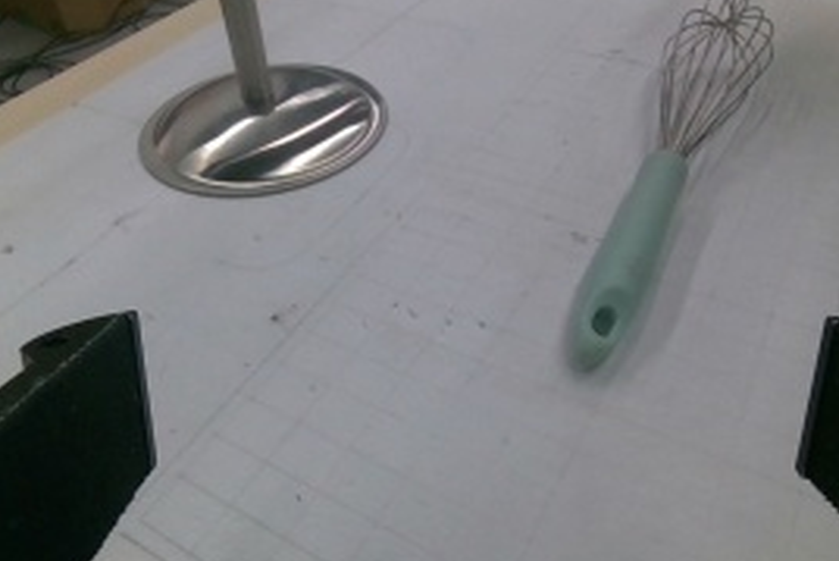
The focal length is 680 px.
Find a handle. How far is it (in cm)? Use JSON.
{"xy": [615, 280], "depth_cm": 27.3}
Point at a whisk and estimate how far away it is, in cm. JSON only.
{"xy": [718, 48], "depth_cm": 45.5}
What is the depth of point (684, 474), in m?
0.234
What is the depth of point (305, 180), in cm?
36.5
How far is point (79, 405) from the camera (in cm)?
7.6
